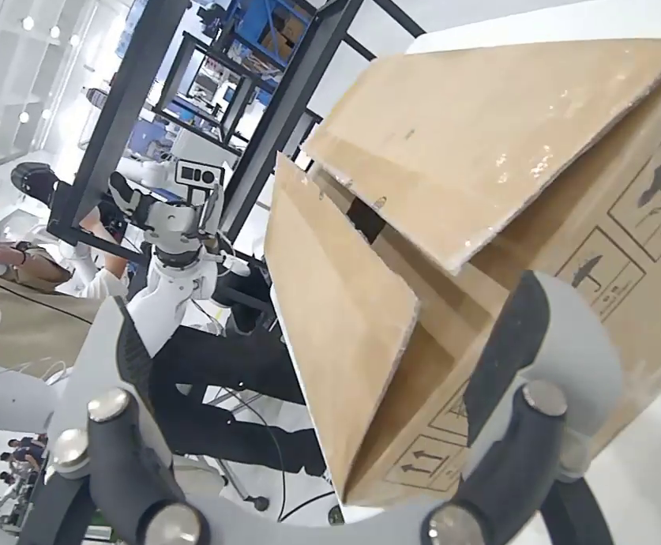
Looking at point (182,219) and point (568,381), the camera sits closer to point (568,381).
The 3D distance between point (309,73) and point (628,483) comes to 0.884 m.
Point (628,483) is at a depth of 0.228 m.
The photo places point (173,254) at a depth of 0.522 m.
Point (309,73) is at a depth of 0.859 m.
